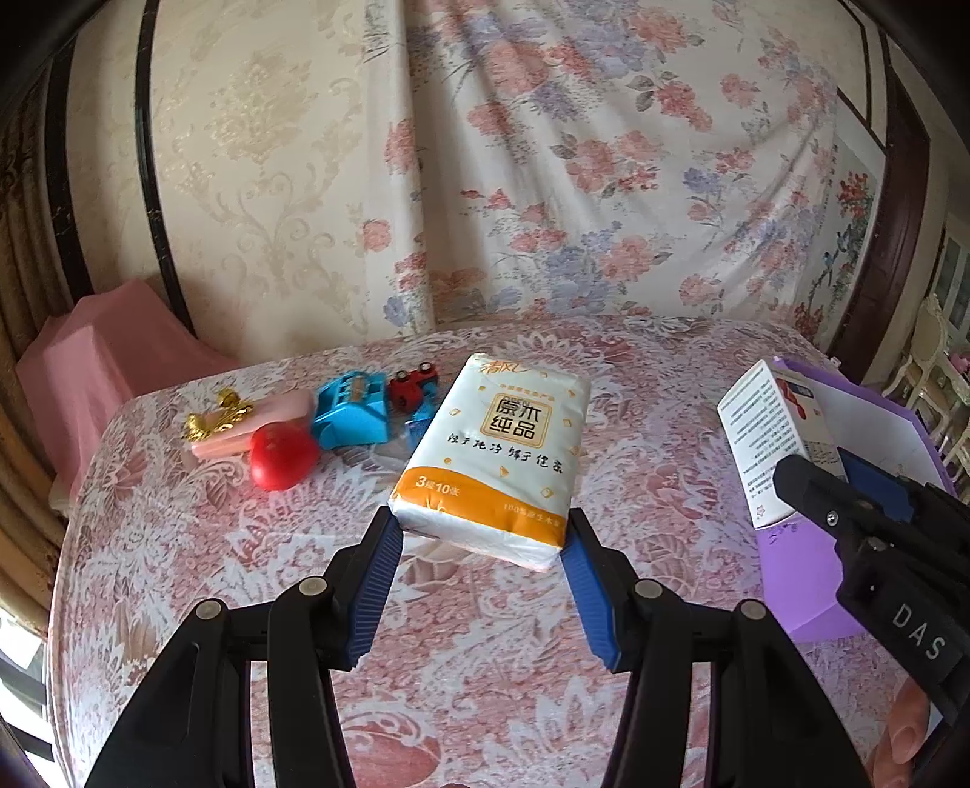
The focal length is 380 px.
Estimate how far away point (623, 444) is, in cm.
35.2
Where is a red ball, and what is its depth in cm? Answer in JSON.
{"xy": [284, 453], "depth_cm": 28.4}
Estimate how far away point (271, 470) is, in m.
0.275
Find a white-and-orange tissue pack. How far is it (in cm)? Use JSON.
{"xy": [486, 482], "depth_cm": 10.5}
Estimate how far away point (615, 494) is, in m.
0.310
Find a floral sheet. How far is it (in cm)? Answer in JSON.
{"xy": [479, 685], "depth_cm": 20.1}
